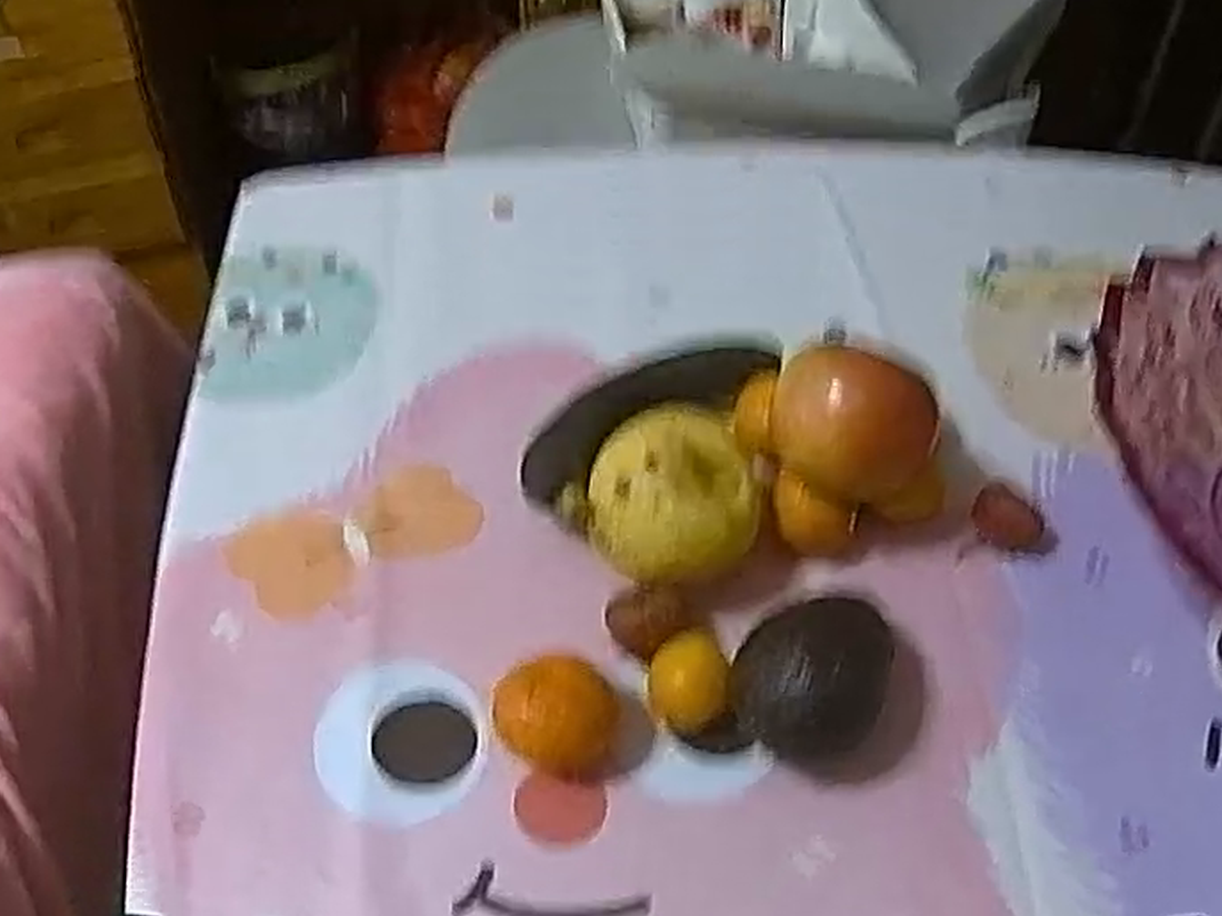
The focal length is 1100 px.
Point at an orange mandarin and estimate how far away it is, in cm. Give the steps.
Location: (555, 710)
Edges: (491, 707), (623, 726)
Size in the image = sqrt((623 - 491)^2 + (726 - 707)^2) = 133 px
Real size: about 4.8 cm
Distance = focal length * real size / size in the image = 1100 * 4.8 / 133 = 39.7 cm
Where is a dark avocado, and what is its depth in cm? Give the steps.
Location: (811, 678)
Edges: (774, 756), (859, 598)
Size in the image = sqrt((859 - 774)^2 + (756 - 598)^2) = 179 px
Real size: about 6.6 cm
Distance = focal length * real size / size in the image = 1100 * 6.6 / 179 = 40.6 cm
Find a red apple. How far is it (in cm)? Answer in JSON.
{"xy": [852, 418], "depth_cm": 40.2}
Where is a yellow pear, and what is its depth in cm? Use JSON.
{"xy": [669, 486], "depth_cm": 40.0}
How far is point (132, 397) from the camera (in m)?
0.767
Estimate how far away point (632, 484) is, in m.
0.401
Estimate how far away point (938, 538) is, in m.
0.469
